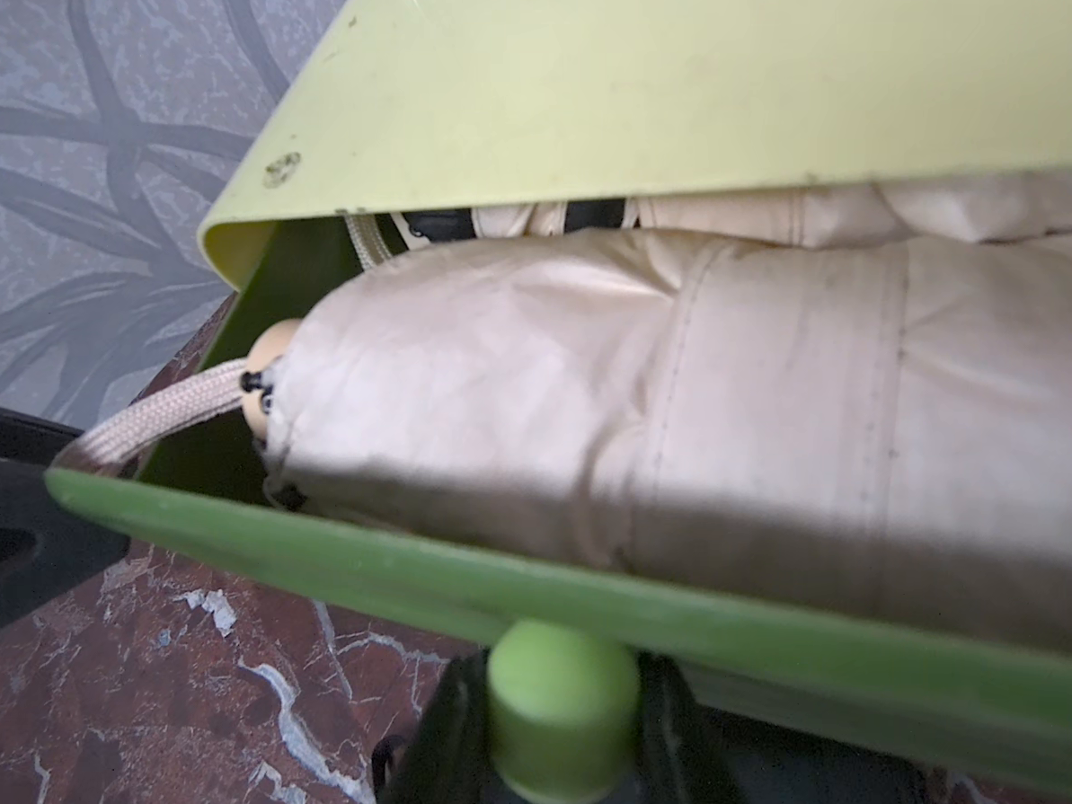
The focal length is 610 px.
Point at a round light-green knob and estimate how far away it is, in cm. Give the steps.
Position in the image: (562, 679)
Edge pixels: (489, 715), (636, 715)
Size in the image = 636 - 489 = 147 px
True size ~ 1.9 cm
Depth = focal length * true size / size in the image = 610 * 1.9 / 147 = 7.9 cm
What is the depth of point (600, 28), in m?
0.118
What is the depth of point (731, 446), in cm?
8.1
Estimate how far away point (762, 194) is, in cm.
9.5
